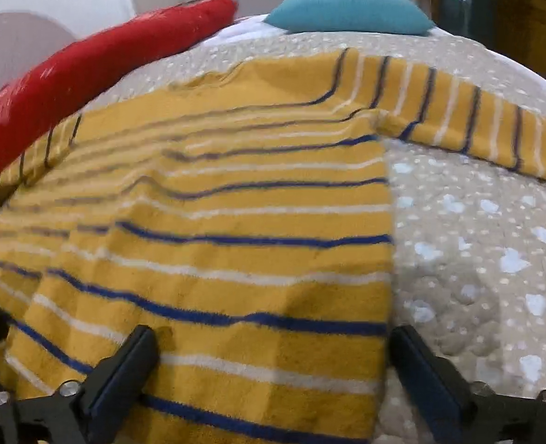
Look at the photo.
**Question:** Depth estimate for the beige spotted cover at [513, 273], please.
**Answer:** 0.102 m

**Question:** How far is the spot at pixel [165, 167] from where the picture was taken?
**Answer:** 0.199 m

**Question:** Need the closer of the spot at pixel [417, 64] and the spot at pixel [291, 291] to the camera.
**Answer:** the spot at pixel [291, 291]

